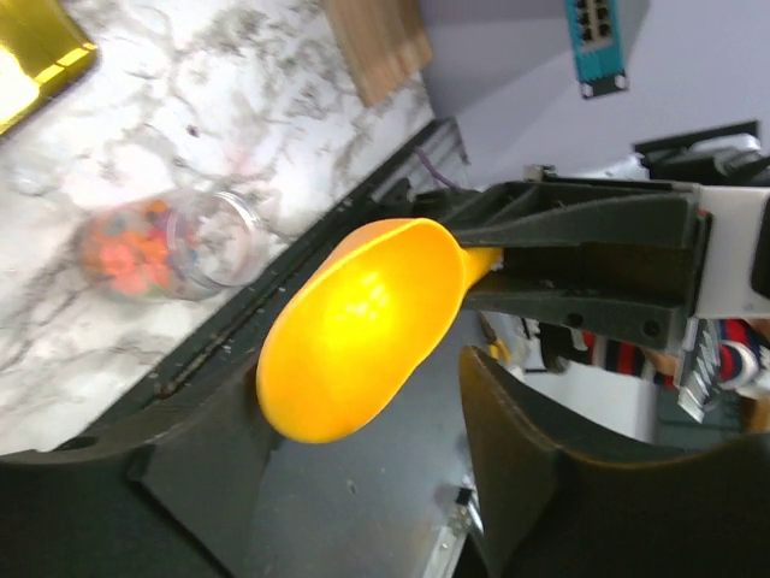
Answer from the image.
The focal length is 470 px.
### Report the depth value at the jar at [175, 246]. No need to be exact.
27 centimetres from the camera.

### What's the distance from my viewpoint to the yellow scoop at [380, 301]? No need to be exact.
18 centimetres or so.

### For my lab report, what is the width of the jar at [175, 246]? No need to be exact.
Looks like 7 centimetres.

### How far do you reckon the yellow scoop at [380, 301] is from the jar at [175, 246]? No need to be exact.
Just about 15 centimetres.

